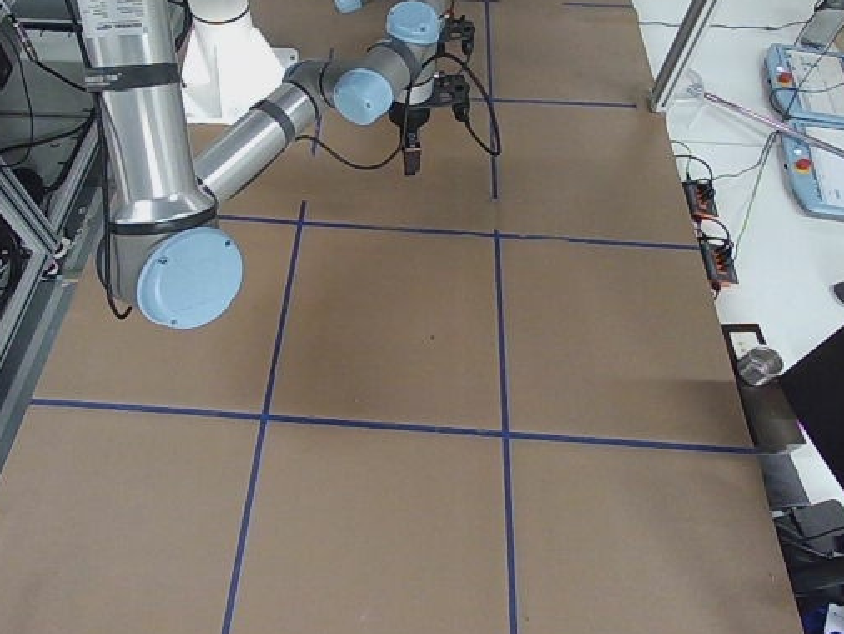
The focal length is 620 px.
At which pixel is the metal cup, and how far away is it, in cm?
(756, 366), 108.6 cm
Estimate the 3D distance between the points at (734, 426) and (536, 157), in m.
0.647
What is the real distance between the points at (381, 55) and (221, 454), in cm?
66.7
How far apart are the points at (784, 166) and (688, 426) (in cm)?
80.5
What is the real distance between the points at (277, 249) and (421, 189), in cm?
32.8
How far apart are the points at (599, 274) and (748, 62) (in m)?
0.971
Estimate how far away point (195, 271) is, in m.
0.662
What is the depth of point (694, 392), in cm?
104.8
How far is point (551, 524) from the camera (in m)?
0.930
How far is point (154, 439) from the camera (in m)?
1.004
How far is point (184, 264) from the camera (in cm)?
64.9
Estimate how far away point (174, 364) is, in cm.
107.9
